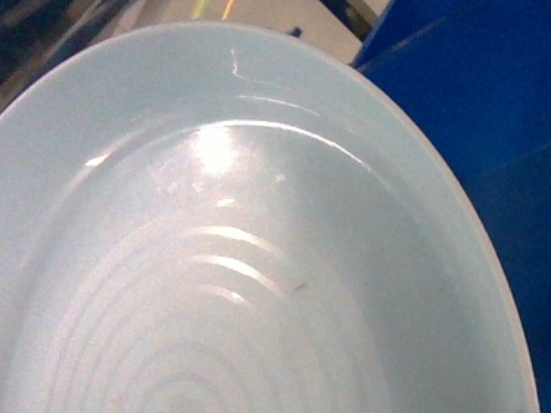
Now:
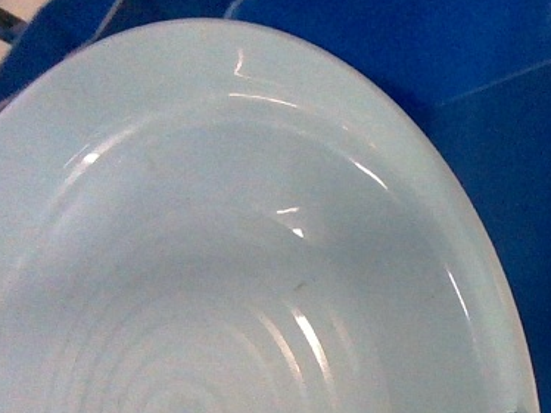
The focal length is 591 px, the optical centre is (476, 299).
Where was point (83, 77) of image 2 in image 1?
moved
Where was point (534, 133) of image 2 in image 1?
[543, 197]
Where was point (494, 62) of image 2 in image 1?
[513, 146]
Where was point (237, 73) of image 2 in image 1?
moved
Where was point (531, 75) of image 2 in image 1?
[542, 155]
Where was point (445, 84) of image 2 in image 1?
[475, 165]
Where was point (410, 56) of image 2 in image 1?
[446, 143]
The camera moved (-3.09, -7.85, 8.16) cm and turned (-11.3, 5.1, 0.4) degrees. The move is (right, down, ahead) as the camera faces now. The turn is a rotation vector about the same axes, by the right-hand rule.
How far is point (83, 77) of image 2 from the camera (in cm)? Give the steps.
In image 1: it moved, so can't triangulate
Depth by eye ≈ 13.2 cm
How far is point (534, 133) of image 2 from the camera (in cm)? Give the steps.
In image 1: (543, 197)
Lens distortion: small
Without the rotation = (543, 197) rotated by (11.3, -5.1, -0.4) degrees = (491, 72)
Disparity in y = 72 − 133 = -61 px
Pixels from centre = 72 − 299 = -227 px
Depth = (focal length × move down − pixels from centre × move ahead) ÷ disparity = (591 × (-7.85) − (-227) × 8.16) ÷ (-61) = (-4639.35 − (-1852.32)) ÷ (-61) = -2787.03 ÷ (-61) = 45.7 cm
